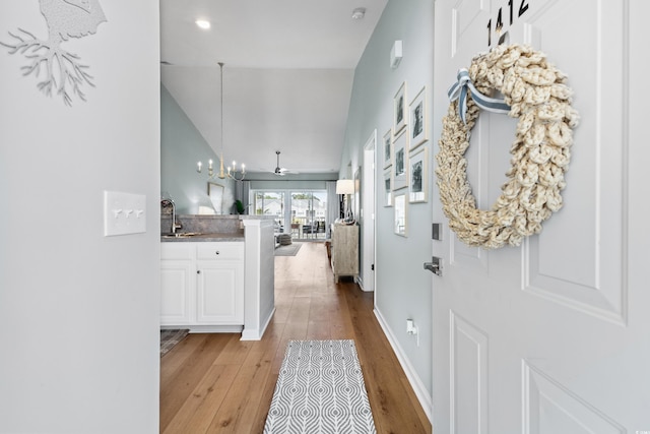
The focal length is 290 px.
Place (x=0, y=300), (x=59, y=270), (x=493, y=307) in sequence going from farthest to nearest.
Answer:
(x=493, y=307), (x=59, y=270), (x=0, y=300)

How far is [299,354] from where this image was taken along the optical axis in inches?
88.7

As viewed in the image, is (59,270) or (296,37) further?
(296,37)

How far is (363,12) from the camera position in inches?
116

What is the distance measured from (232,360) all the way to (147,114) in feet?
6.19

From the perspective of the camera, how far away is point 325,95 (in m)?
6.30

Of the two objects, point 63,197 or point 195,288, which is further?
point 195,288

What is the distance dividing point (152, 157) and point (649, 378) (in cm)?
129

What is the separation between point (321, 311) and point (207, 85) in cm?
517

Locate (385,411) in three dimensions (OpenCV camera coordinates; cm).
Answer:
(33, 107, 161)

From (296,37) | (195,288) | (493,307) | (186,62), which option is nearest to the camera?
(493,307)

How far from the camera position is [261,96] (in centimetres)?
629

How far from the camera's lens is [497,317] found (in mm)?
820

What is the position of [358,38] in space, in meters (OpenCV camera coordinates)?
(0.40, -2.16, 3.52)

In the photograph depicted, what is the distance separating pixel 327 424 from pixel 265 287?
1.49 m

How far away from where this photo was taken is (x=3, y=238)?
529 mm

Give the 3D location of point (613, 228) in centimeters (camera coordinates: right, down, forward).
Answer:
(52, 2, 52)

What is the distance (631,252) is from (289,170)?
10.7m

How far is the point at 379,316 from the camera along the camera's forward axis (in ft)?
9.59

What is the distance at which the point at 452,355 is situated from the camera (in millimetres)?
1077

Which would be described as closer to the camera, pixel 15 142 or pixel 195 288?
pixel 15 142

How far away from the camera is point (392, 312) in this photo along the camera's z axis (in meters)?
2.41

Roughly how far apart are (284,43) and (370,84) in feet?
3.91
